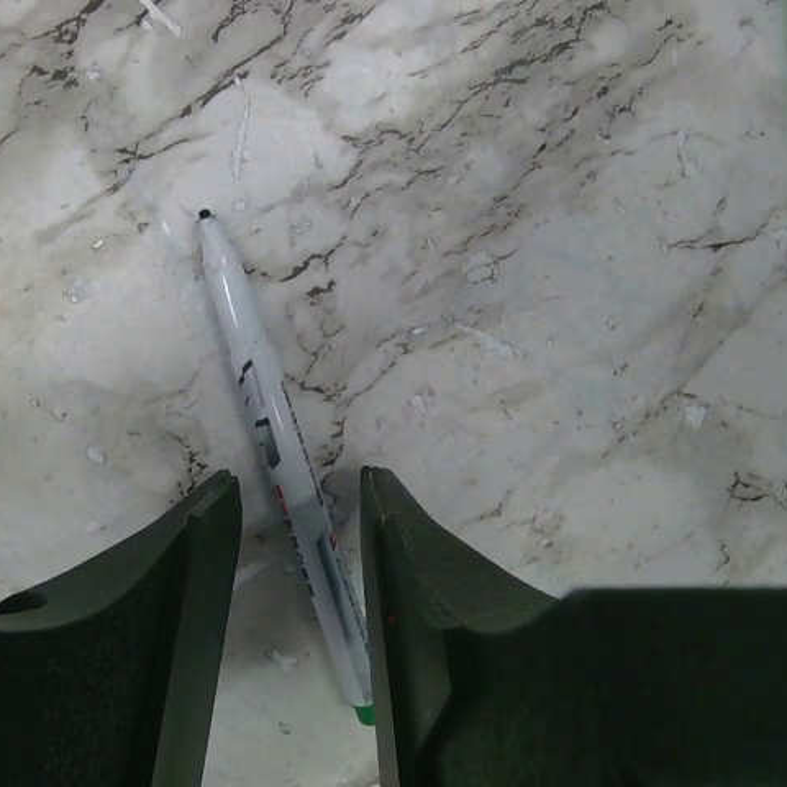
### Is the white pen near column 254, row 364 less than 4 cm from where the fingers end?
Yes

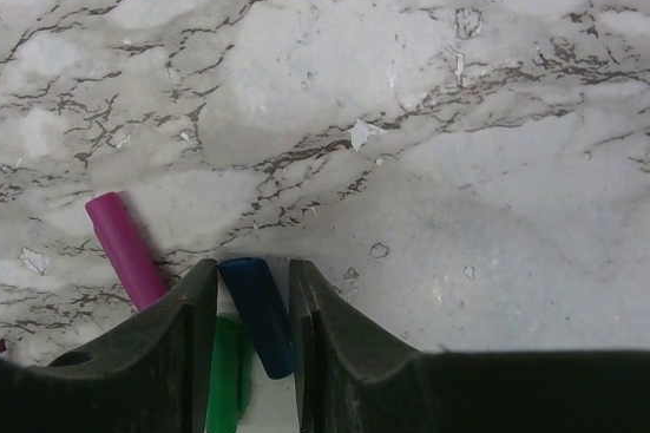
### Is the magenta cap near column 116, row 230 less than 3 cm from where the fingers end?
No

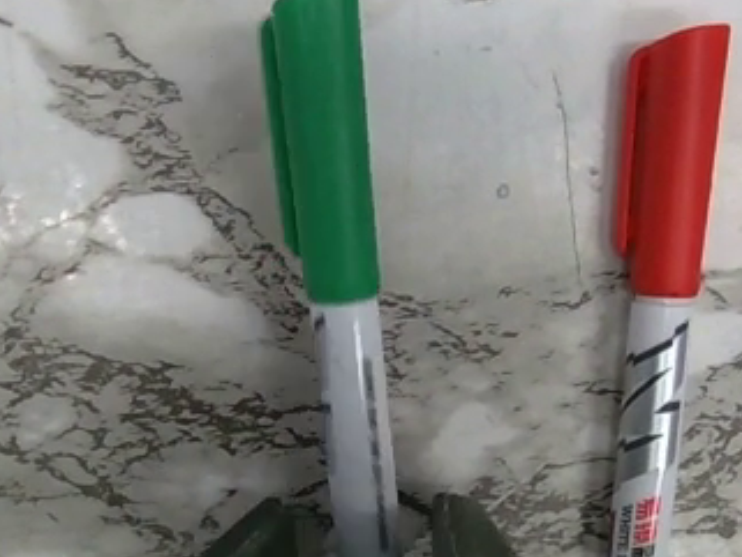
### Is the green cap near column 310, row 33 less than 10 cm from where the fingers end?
Yes

